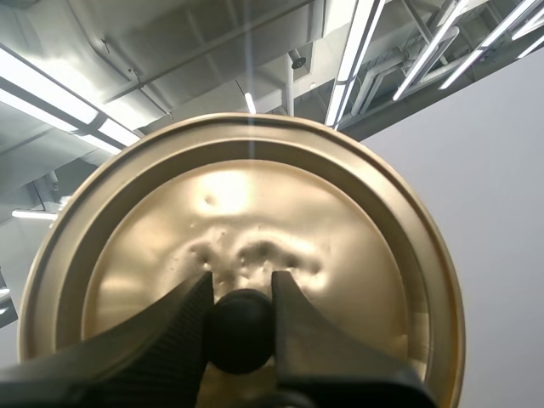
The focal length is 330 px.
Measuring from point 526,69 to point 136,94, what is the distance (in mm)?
2357

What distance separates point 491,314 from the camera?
43.3 cm

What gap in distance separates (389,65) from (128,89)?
2.835 m

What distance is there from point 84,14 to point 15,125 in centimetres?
100.1

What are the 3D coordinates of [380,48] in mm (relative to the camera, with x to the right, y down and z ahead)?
(1023, -1544, 3283)

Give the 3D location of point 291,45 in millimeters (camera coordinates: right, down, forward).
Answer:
(95, -1146, 2388)

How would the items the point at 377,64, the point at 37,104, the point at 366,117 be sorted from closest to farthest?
the point at 37,104
the point at 377,64
the point at 366,117

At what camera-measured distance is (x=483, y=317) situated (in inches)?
17.13

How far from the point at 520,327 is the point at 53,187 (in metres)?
3.805

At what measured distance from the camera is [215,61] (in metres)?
2.288

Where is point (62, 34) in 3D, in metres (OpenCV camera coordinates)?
(-1.196, -0.937, 1.815)

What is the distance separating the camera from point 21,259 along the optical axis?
3.125 meters

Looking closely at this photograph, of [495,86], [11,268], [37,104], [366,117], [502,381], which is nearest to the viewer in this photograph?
[502,381]

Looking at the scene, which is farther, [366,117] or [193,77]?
[366,117]

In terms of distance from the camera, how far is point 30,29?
175.8 centimetres

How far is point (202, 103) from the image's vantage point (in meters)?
2.936

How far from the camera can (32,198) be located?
10.362ft

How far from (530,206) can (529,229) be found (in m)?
0.034

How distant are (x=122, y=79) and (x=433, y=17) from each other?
2713mm

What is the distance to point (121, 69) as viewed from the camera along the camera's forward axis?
2118 millimetres

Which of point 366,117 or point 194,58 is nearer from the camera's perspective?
point 194,58

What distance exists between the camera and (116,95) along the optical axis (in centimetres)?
230.0

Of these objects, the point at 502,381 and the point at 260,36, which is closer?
the point at 502,381
